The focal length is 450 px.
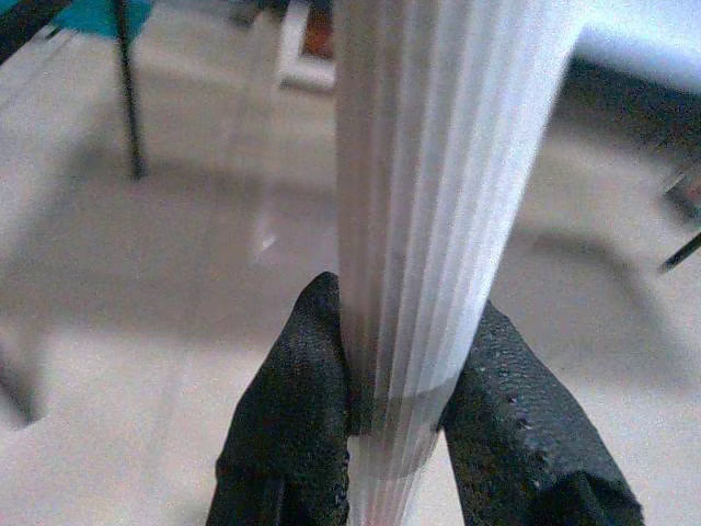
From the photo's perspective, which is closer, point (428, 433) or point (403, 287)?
point (403, 287)

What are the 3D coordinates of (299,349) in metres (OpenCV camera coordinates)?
(-0.008, 0.013, 0.068)

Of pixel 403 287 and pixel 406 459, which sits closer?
pixel 403 287

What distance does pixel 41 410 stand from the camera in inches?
28.19

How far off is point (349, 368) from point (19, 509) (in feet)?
2.683

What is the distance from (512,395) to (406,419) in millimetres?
20

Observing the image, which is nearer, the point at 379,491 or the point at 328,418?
the point at 328,418

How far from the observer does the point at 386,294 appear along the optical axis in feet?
0.186

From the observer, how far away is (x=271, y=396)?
62mm

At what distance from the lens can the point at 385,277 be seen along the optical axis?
0.056 meters

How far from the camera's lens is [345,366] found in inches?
2.80

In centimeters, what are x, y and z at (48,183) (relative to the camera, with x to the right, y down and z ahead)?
(-66.0, -17.0, 95.9)

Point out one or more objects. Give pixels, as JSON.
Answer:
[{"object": "white broom pole", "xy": [427, 219]}]

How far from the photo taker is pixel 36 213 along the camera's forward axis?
908mm

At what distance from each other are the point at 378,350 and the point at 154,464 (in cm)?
79.2

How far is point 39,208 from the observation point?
3.007 feet

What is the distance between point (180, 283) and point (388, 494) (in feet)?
2.854

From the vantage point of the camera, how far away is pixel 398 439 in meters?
0.079
